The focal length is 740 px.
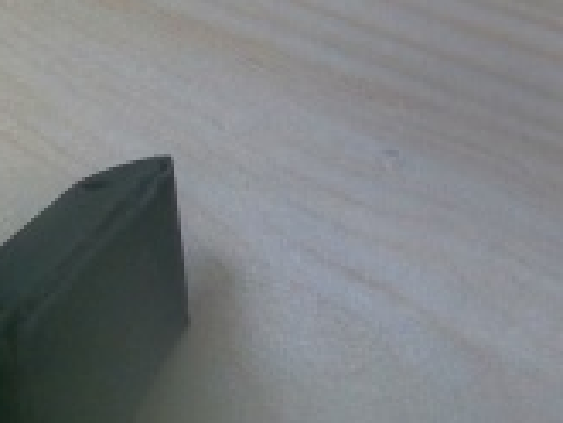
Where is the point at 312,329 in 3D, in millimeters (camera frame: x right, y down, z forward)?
(5, 16, 103)

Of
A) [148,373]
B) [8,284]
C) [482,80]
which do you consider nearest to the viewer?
[8,284]

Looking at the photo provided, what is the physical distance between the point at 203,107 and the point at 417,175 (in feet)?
0.118

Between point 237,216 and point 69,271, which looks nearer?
point 69,271

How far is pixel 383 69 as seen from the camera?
118 millimetres

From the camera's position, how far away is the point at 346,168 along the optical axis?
11.2cm

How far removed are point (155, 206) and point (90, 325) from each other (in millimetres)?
16

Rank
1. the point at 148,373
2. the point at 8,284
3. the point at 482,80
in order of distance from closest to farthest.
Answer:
1. the point at 8,284
2. the point at 148,373
3. the point at 482,80

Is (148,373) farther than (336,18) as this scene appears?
No

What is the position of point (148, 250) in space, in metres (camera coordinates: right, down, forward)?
(-0.014, 0.004, 0.083)

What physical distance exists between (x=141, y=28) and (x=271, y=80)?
0.025m

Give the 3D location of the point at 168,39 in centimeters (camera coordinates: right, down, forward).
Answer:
(-1.8, -2.9, 12.7)

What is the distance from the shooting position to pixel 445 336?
3.92 inches

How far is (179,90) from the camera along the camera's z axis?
12.2 centimetres

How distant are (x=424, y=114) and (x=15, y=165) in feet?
0.207

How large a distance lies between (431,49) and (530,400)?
57 millimetres

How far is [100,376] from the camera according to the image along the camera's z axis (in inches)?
2.98

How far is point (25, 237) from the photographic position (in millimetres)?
75

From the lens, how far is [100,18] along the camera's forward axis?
13.1 centimetres

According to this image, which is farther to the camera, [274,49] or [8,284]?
[274,49]

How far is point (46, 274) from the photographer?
69 millimetres

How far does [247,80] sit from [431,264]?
0.043 m

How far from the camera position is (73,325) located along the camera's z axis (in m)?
0.071
